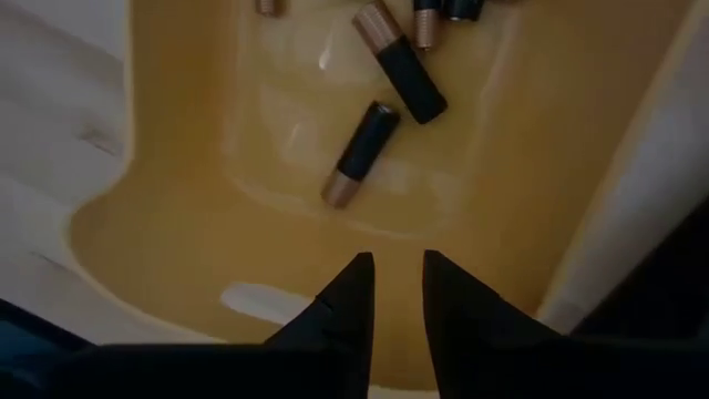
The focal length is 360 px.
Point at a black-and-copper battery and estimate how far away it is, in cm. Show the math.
Position in the image: (378, 123)
Opposite edges: (332, 205), (388, 107)
Span in the image = sqrt((388 - 332)^2 + (205 - 107)^2) = 113 px
Real span: about 5.0 cm
Distance = focal length * real span / span in the image = 360 * 5.0 / 113 = 15.9 cm
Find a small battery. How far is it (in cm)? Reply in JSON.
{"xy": [422, 22], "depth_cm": 13.3}
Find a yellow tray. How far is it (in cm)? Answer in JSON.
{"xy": [255, 88], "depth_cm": 16.4}
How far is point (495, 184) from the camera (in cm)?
14.7
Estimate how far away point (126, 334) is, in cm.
24.8
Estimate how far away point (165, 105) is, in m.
0.134
